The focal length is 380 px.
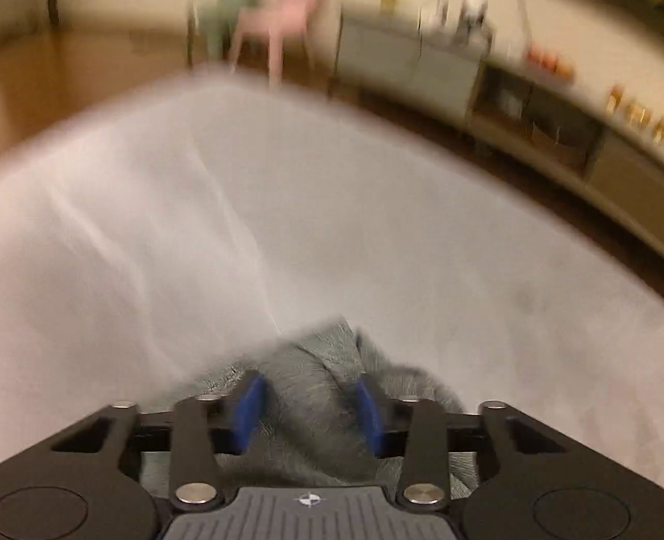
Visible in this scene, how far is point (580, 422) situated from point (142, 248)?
0.833ft

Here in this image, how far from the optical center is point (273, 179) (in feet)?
0.83

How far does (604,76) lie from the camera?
1128mm

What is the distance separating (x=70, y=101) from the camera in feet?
4.40

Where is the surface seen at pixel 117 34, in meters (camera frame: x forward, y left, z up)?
(2.167, 1.546, 1.787)

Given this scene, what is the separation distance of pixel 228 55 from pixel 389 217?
205.7cm

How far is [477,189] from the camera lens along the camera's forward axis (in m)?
0.29

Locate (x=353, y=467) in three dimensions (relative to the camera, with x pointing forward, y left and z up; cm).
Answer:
(12.1, -0.8, -6.8)

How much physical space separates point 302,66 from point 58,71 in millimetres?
1456

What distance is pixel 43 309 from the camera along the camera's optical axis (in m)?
0.16

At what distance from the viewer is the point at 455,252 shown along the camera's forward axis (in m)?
0.23

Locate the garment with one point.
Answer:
(315, 388)

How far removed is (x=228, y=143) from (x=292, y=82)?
151.3 centimetres

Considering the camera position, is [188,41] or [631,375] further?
[188,41]

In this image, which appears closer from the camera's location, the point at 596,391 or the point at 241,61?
the point at 596,391

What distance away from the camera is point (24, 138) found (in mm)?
1107

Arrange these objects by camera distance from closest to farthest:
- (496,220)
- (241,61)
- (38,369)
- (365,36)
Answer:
(38,369)
(496,220)
(365,36)
(241,61)

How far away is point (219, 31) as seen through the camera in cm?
180.1

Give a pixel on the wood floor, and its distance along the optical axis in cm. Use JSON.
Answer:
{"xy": [31, 83], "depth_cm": 151.0}
